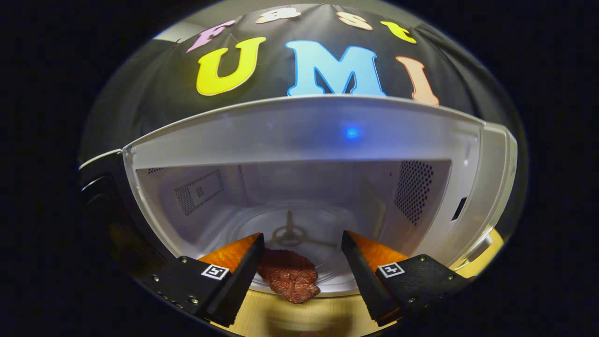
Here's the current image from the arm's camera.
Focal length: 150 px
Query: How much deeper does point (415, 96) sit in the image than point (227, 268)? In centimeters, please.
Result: ~28.7 cm
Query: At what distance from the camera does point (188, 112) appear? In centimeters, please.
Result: ~42.2 cm
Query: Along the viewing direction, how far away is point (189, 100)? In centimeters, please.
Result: ~40.7 cm
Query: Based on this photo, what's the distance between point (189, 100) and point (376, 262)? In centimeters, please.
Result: ~72.6 cm
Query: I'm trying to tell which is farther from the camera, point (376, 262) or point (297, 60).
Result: Point (297, 60)
